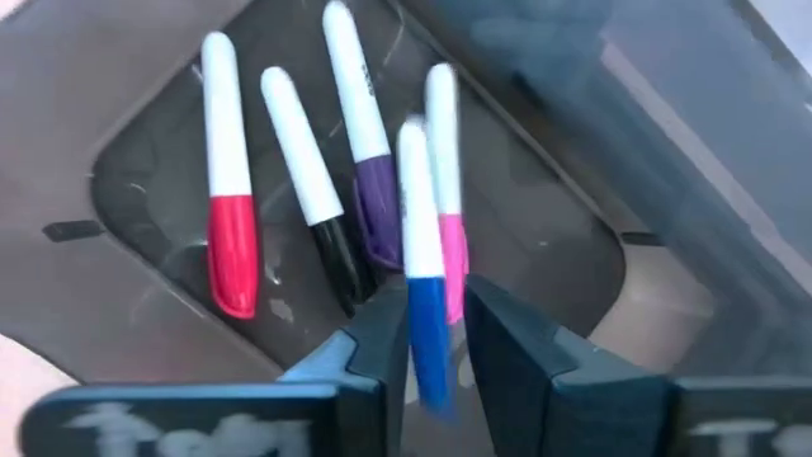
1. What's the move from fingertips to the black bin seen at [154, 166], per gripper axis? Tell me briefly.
9.4 cm to the left, 2.6 cm up and 4.0 cm forward, relative to the hand.
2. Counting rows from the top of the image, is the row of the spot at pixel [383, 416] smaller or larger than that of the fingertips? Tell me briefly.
The row number is larger for the spot at pixel [383, 416].
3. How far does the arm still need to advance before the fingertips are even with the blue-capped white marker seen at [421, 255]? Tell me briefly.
Approx. 0.7 cm.
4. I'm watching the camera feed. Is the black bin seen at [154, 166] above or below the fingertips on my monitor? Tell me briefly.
In the photo, the black bin seen at [154, 166] is above the fingertips.
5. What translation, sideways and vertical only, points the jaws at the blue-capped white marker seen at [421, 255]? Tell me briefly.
Slide 0.6 cm to the left and 0.9 cm up.
